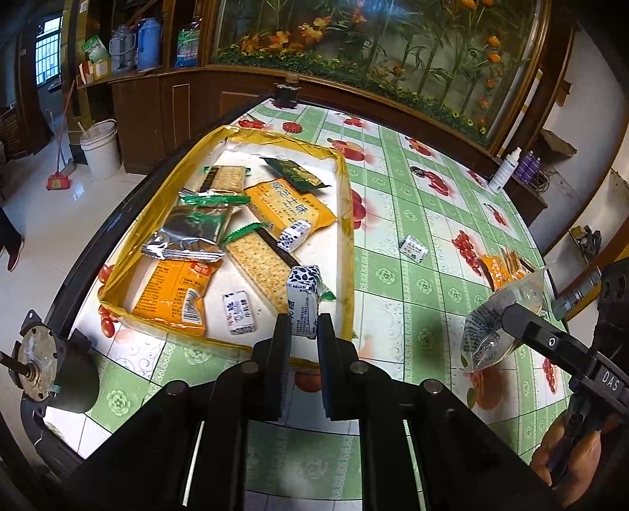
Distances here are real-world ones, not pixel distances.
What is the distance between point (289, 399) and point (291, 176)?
0.763 ft

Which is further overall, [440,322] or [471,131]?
[471,131]

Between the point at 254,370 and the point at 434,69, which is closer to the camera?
the point at 254,370

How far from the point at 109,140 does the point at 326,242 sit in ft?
5.866

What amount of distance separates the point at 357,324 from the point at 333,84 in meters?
1.230

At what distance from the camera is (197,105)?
112.9 centimetres

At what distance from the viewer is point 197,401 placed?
65 mm

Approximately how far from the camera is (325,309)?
0.204 metres

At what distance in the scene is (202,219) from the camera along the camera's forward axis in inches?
7.94

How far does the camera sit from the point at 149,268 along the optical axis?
186 millimetres

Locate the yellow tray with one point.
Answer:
(346, 236)

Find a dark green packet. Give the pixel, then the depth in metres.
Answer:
[297,173], 0.286 metres

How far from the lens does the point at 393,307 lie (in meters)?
0.229

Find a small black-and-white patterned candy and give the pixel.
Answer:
[303, 303]

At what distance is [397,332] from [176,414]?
0.671ft

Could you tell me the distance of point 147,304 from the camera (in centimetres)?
16.0

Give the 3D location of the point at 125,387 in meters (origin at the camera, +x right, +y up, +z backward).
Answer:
(-0.137, -0.099, -0.129)

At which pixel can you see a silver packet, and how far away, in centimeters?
(185, 236), 18.5 centimeters

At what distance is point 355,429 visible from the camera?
15.0 centimetres

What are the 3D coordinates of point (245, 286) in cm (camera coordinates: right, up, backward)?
(-5.0, -2.5, -20.7)

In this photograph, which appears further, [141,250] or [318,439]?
[141,250]
